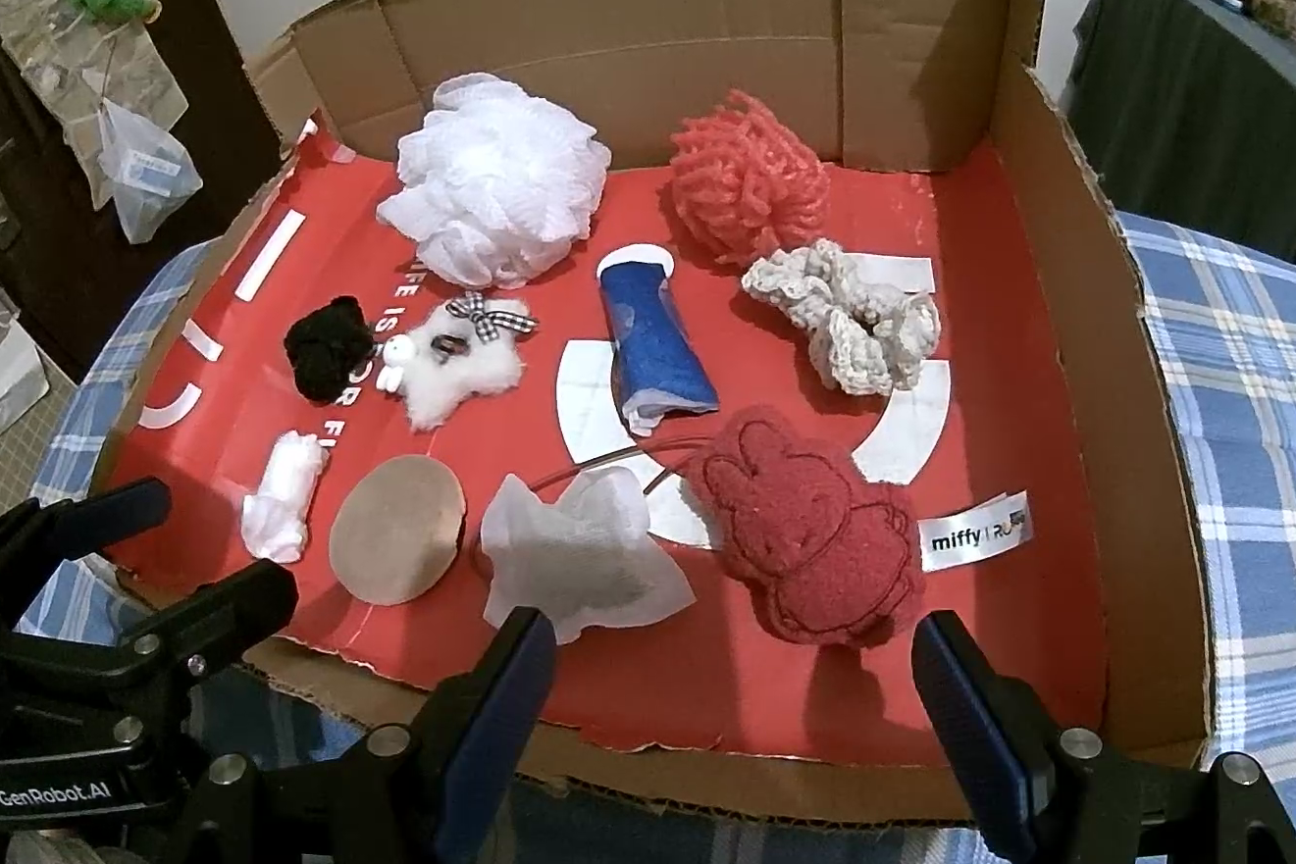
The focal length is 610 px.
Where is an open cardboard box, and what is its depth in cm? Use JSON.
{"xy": [1167, 522], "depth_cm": 9.5}
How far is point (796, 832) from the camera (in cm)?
12.9
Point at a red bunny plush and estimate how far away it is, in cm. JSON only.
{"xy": [814, 542], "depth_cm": 13.8}
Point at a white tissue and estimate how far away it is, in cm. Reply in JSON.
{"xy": [583, 556], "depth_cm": 15.8}
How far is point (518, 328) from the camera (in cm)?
21.1
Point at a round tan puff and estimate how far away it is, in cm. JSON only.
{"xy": [397, 530], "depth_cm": 17.4}
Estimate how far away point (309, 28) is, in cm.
19.4
